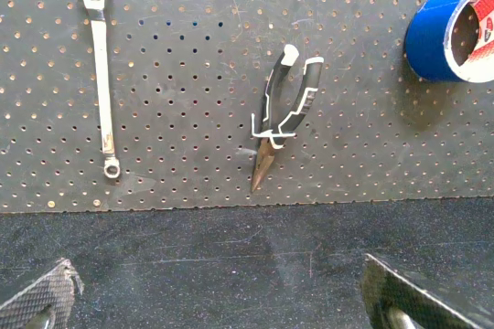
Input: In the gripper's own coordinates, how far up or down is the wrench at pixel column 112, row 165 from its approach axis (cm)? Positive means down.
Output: 7.7
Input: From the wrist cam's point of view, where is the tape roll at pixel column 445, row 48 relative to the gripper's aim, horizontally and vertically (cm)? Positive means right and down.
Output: [21.1, -4.8]
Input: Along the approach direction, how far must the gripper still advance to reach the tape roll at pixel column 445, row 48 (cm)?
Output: 24.8
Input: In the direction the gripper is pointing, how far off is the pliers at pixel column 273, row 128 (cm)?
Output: 24.6
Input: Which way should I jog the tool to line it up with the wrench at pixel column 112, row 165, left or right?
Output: left
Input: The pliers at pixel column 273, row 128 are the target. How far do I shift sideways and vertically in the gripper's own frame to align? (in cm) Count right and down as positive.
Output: [5.5, 3.6]
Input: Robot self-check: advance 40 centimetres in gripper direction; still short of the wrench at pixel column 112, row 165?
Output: no
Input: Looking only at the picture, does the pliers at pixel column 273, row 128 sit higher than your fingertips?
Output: yes
